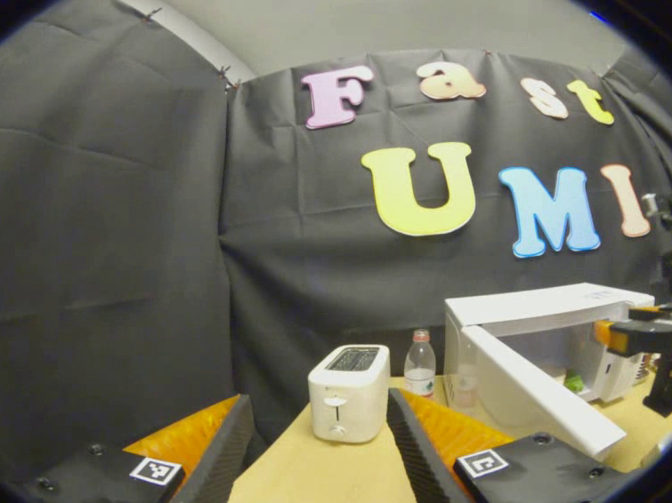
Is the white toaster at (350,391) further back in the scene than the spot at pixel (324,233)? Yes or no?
No.
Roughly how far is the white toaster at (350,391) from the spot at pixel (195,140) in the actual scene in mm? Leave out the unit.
947
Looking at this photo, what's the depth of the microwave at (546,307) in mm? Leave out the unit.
430
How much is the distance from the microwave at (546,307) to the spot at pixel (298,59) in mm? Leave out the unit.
2887
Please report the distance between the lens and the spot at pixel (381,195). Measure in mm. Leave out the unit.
831
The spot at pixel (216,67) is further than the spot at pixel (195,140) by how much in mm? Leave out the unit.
176
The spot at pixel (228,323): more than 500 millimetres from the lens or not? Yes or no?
Yes.
